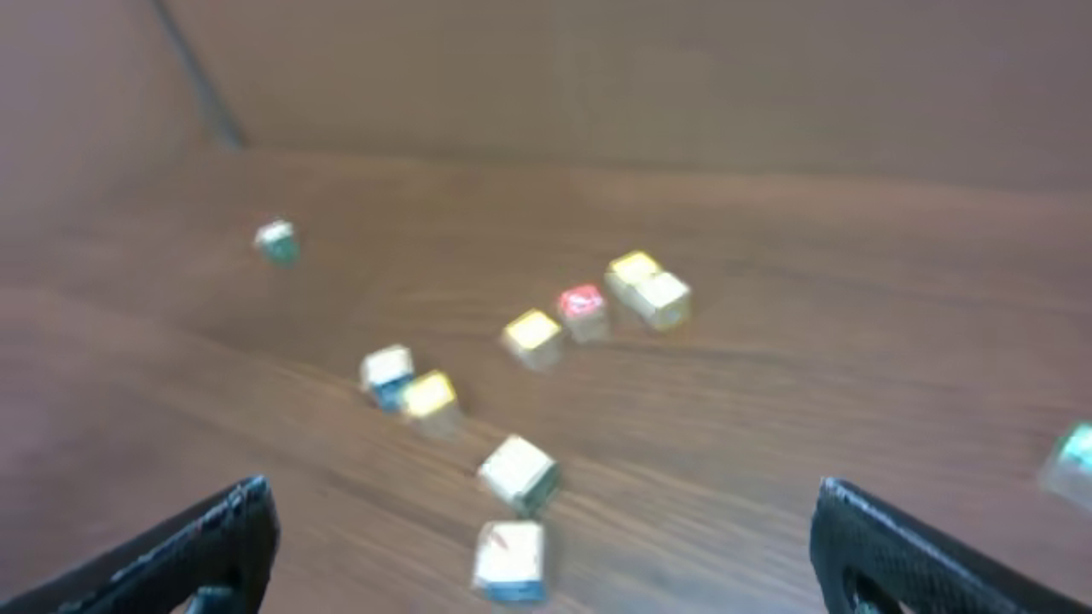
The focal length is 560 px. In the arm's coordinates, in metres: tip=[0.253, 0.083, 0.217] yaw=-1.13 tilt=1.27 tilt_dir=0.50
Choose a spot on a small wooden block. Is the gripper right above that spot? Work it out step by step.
Small wooden block: at (430, 403)
Spot straight below the gripper: below the image
Offset right in the image ≈ -0.116 m
Offset up in the image ≈ 0.191 m
Image right, in the arm's axes = (cos(yaw), sin(yaw)) = (cos(-1.13), sin(-1.13)) = (0.427, -0.904)
Image up, in the arm's axes = (-sin(yaw), cos(yaw)) = (0.904, 0.427)
Move = offset right * image right + offset up * image up = -0.116 * (0.427, -0.904) + 0.191 * (0.904, 0.427) = (0.123, 0.186) m
New position = tip + move = (0.253, 0.083) + (0.123, 0.186) = (0.376, 0.269) m
Length of the move = sqrt(0.123^2 + 0.186^2) = 0.223 m
Lined up (within 0.02 m)? 0.223 >= 0.02, so no
